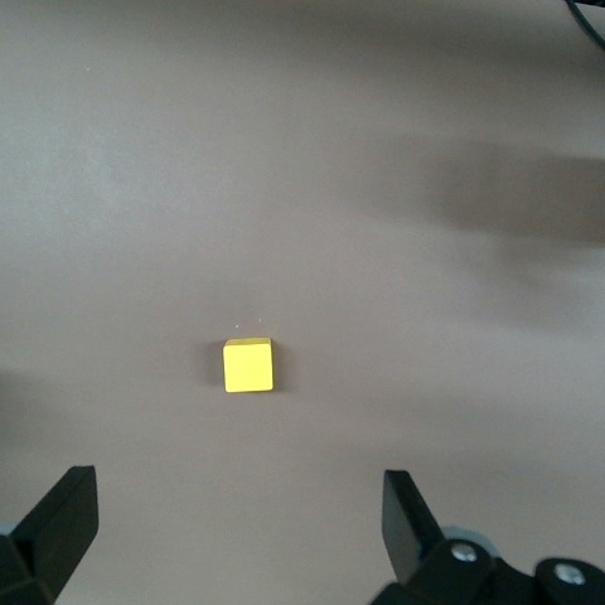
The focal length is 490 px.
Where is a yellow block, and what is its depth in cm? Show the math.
Pixel: (246, 356)
Edges: (247, 338), (249, 391)
Apparent span = sqrt((249 - 247)^2 + (391 - 338)^2) = 53 px
True span ≈ 5.5 cm
Distance from the camera = focal length * true span / apparent span = 490 * 5.5 / 53 = 50.8 cm
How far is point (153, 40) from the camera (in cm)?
53.4
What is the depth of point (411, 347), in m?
0.556
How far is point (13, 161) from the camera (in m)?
0.545
